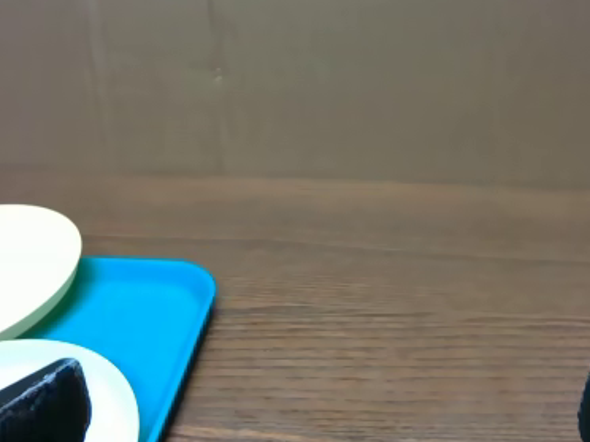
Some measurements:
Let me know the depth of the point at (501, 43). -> Depth: 0.541 m.
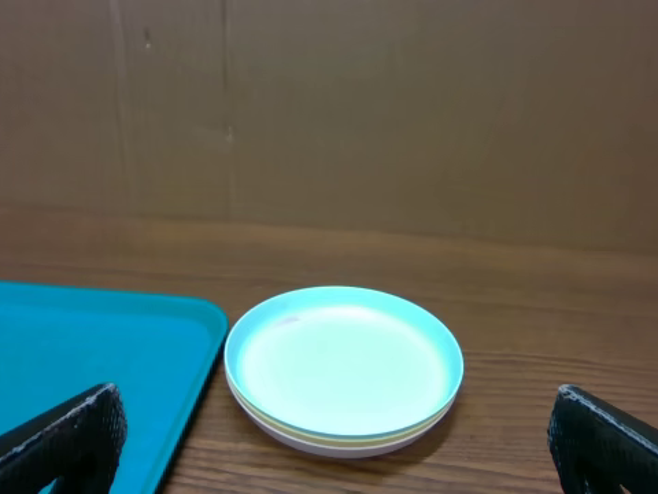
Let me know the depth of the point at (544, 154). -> Depth: 0.577 m.
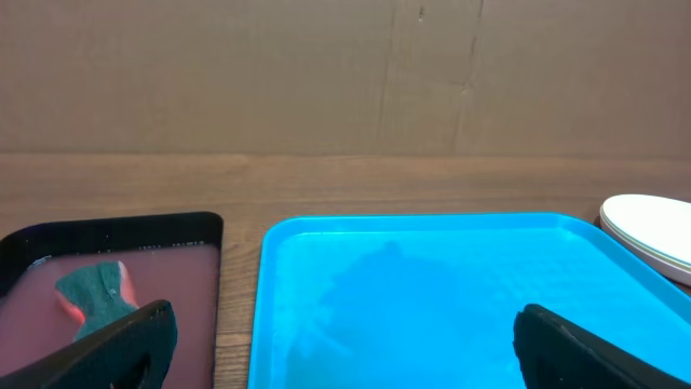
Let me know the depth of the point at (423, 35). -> Depth: 0.564 m.
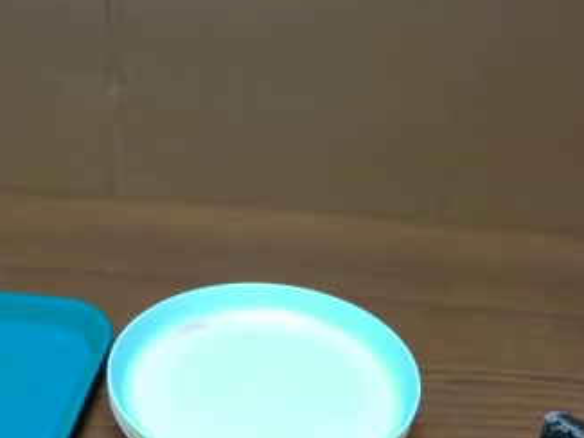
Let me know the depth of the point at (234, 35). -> Depth: 0.572 m.
